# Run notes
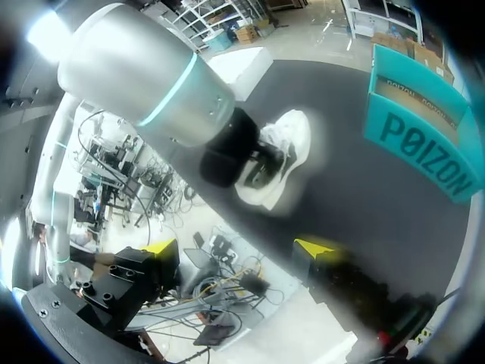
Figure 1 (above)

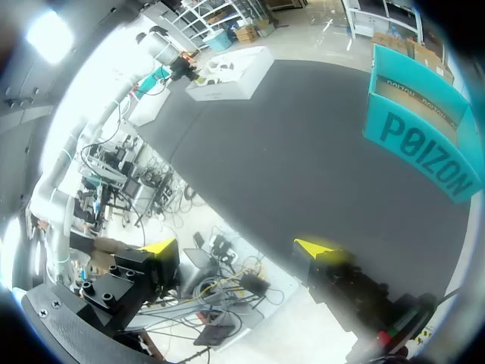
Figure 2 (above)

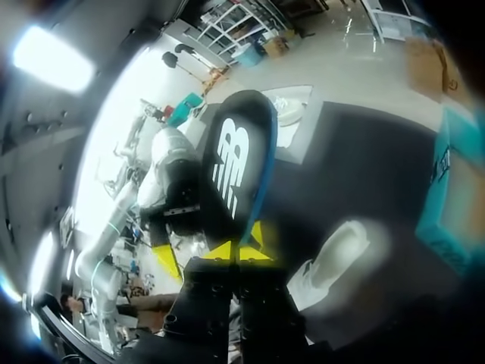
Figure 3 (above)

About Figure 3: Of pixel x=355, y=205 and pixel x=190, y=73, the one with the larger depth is pixel x=190, y=73.
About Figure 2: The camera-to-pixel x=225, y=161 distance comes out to 52.6 cm.
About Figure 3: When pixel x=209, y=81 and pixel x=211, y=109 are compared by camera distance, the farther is pixel x=209, y=81.
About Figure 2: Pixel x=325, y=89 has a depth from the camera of 40.8 cm.
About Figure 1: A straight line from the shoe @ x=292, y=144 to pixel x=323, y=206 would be 16.3 cm long.
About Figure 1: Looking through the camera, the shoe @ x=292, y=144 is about 35.4 cm away.
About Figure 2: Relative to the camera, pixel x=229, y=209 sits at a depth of 46.2 cm.
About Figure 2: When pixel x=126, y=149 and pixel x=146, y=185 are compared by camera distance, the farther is pixel x=126, y=149.
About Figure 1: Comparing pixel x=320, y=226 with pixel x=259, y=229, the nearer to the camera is pixel x=320, y=226.
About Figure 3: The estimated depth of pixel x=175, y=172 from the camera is 21.8 cm.
